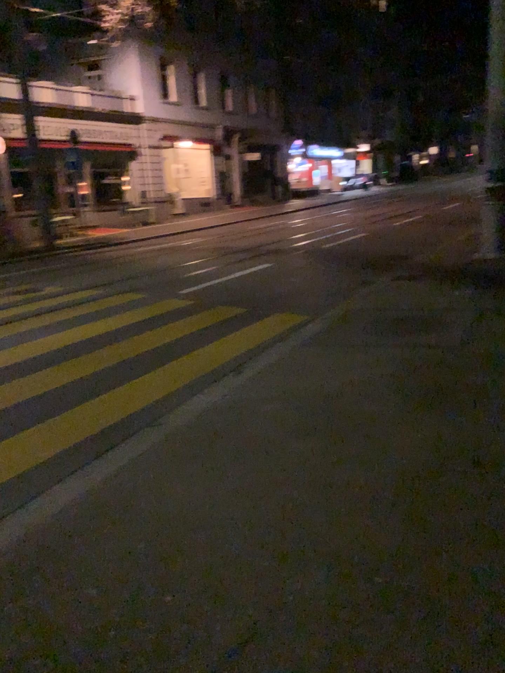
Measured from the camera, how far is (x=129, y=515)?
3020mm

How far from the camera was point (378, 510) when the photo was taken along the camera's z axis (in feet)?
9.22

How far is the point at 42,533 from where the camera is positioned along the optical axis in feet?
9.61

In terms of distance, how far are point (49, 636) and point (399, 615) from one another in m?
1.33

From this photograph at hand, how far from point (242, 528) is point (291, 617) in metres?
0.69

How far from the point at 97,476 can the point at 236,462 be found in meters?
0.89

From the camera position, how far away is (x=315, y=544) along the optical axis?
8.48ft

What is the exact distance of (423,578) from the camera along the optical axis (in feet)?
7.49

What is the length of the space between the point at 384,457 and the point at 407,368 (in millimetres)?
1691

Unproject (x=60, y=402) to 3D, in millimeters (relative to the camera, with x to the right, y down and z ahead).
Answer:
(-1640, 629, 4809)

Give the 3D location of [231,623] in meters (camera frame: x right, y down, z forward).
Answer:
(-0.08, 1.12, 2.12)

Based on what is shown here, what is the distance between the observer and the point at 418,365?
4918mm

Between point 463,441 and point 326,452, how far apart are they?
2.77ft

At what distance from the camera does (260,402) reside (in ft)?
14.8

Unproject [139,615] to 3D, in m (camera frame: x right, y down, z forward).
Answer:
(-0.45, 1.14, 2.23)

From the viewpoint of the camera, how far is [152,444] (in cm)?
394

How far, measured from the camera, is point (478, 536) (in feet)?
8.28
